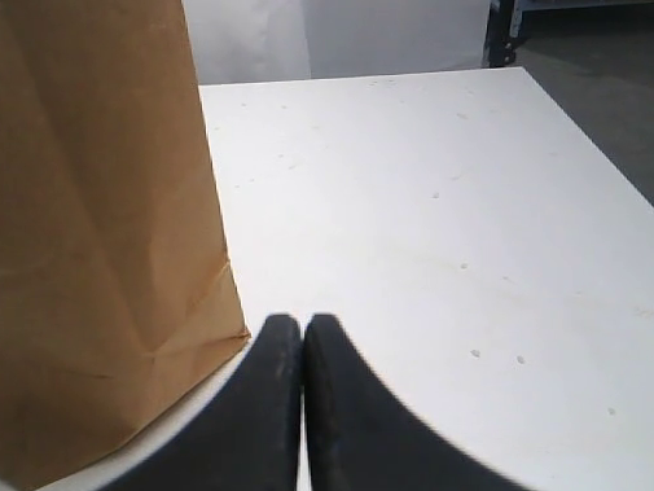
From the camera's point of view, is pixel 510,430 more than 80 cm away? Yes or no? No
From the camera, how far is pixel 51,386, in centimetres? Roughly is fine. 28 cm
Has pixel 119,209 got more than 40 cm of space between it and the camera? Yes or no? No
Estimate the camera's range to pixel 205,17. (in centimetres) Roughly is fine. 70 cm
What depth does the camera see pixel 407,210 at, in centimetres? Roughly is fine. 47 cm
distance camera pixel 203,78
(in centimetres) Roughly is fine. 74 cm
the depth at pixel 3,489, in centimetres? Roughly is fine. 29 cm
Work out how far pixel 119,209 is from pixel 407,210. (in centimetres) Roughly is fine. 26 cm
